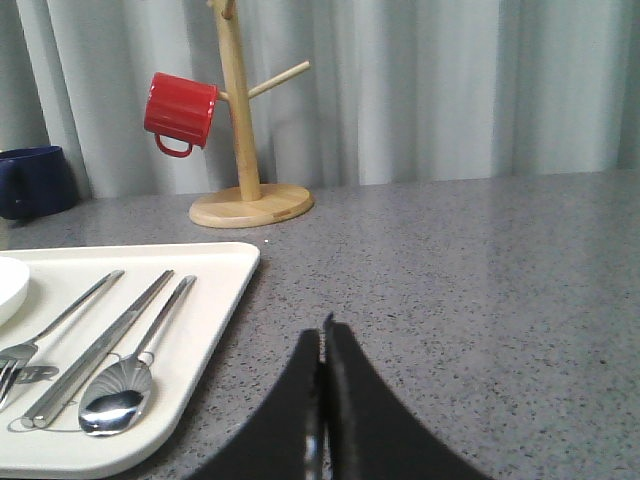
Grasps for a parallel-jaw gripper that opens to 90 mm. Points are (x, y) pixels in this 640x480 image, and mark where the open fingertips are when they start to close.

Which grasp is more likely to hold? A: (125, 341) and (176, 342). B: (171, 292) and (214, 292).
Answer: A

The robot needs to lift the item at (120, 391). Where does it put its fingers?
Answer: [[131, 341], [171, 341]]

